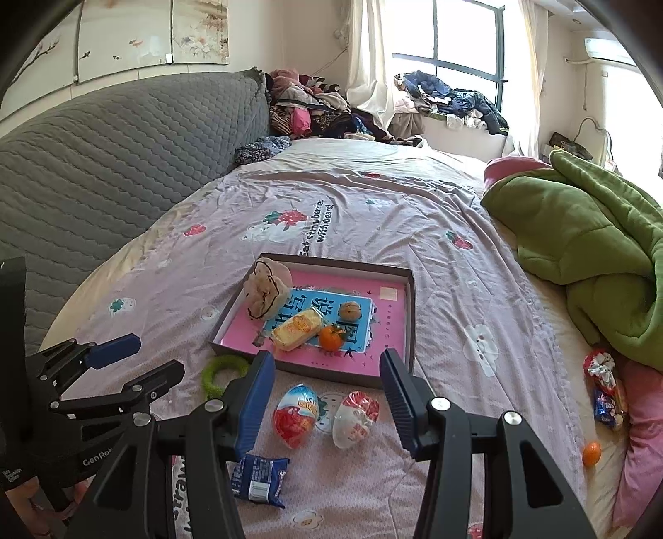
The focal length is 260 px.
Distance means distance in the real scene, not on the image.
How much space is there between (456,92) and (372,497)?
3.194 metres

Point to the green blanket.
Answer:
(580, 232)

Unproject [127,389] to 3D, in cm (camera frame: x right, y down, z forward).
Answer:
(-11.3, 5.6, 10.1)

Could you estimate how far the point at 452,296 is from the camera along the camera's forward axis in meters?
0.439

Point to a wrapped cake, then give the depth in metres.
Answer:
(296, 330), 0.366 metres

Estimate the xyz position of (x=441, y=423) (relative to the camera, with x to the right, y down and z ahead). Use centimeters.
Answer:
(3.7, 4.4, 7.1)

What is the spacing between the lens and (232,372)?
1.115 feet

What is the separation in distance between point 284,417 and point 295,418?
0.041ft

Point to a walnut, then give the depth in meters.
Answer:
(349, 311), 0.393 meters

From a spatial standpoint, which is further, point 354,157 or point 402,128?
point 402,128

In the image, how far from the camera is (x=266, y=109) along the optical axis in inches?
53.33

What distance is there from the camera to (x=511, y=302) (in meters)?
0.408

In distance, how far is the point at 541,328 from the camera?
1.157ft

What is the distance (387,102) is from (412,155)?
120.7 cm

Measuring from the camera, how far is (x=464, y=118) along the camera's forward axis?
6.206ft

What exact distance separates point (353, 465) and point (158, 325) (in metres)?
0.399

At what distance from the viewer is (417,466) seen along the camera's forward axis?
0.235m

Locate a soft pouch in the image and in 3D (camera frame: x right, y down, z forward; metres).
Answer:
(265, 290), at (-0.104, 0.002, 0.411)

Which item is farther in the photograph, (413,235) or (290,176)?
(290,176)

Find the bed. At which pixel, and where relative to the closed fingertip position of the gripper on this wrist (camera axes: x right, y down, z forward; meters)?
(373, 216), offset (0.115, -0.229, 0.512)

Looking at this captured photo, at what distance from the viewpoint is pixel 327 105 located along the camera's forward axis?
1.577 metres

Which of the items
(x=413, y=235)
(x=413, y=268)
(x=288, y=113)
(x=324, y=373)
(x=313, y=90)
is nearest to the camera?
(x=324, y=373)

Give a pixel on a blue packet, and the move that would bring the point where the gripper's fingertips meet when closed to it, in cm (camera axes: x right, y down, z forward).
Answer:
[259,479], offset (-7.6, 16.6, 8.0)
